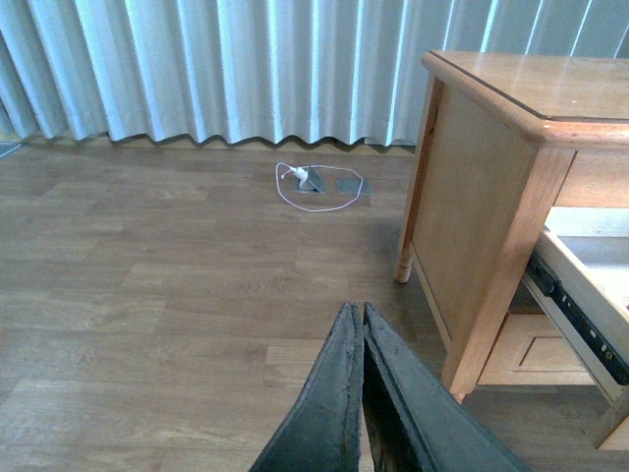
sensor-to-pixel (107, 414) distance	664 millimetres
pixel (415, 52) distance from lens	1577 millimetres
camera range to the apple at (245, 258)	Not found
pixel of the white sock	Not in this picture
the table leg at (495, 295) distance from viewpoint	480 millimetres
